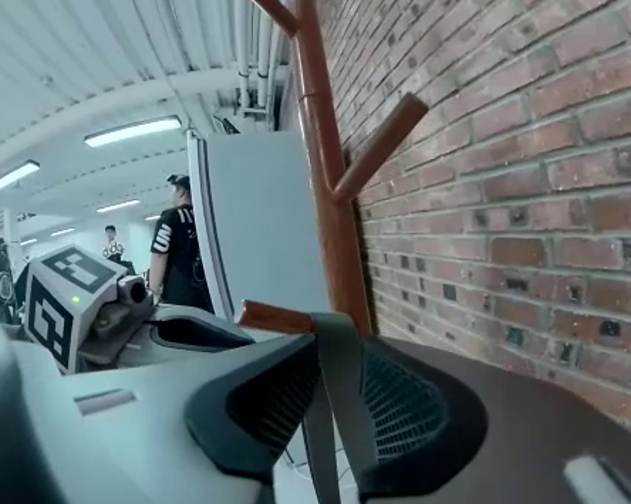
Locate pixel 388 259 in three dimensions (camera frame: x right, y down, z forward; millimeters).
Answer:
(256, 27, 724)

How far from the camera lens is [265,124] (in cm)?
256.2

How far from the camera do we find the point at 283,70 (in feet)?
5.845

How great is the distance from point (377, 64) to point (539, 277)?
70.2 centimetres

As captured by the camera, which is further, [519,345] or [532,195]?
[519,345]

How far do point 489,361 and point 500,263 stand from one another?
0.793ft

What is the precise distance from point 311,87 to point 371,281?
831 mm

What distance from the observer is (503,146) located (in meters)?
0.253

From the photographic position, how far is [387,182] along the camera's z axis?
62.7cm

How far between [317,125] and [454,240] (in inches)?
16.39

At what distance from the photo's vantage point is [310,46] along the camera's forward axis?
5.78 inches

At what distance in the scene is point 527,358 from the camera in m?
0.270

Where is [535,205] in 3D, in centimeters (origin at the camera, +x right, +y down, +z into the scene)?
(34.0, -6.9, 22.8)

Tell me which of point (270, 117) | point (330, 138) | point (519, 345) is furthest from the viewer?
point (270, 117)

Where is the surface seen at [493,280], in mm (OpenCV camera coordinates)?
(347, 62, 336)

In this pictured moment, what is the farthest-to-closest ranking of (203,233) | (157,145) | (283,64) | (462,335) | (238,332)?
(157,145), (283,64), (203,233), (462,335), (238,332)

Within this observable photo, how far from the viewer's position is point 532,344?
26.2 centimetres

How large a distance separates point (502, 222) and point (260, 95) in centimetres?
236.5

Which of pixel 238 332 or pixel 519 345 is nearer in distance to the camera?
pixel 238 332

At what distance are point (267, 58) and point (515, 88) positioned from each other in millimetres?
1836

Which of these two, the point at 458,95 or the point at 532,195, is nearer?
the point at 532,195

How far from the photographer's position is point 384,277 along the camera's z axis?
2.554 ft

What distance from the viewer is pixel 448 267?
1.490 ft
